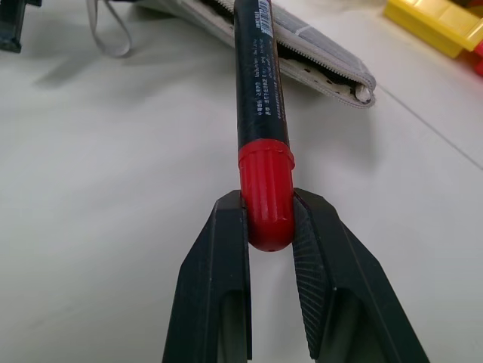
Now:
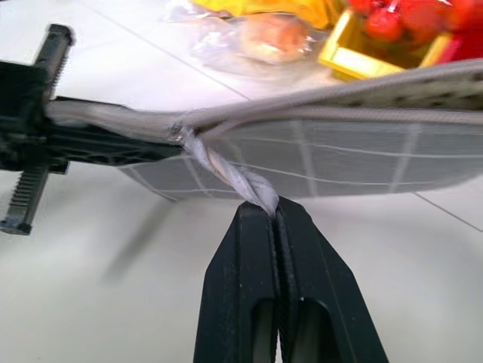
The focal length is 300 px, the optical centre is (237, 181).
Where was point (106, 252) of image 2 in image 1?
[101, 119]
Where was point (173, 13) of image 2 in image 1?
out of view
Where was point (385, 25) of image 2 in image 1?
out of view
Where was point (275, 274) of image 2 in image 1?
on the gripper
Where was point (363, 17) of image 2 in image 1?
out of view
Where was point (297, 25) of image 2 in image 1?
out of view
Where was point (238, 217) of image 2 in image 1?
on the gripper
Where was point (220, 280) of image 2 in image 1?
on the gripper
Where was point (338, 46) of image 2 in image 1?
out of view
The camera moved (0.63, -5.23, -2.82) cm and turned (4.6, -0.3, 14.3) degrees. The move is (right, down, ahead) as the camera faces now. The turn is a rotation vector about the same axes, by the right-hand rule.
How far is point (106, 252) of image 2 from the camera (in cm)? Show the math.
Same point in image 1: (101, 119)
Lens distortion: small
Corrected for the turn = (101, 119) rotated by (-4.6, 0.3, -14.3) degrees = (96, 178)
Shift in y = 178 - 252 = -74 px
Pixels from centre = 178 - 181 = -3 px
Depth = (focal length * move down - pixels from centre * move ahead) / shift = (300 * (-5.23) - (-3) * (-2.82)) / (-74) = (-1569 - 8.46) / (-74) = -1577.46 / (-74) = 21.3 cm
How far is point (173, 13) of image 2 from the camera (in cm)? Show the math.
Same point in image 1: out of view, so can't triangulate
Depth: about 48.7 cm
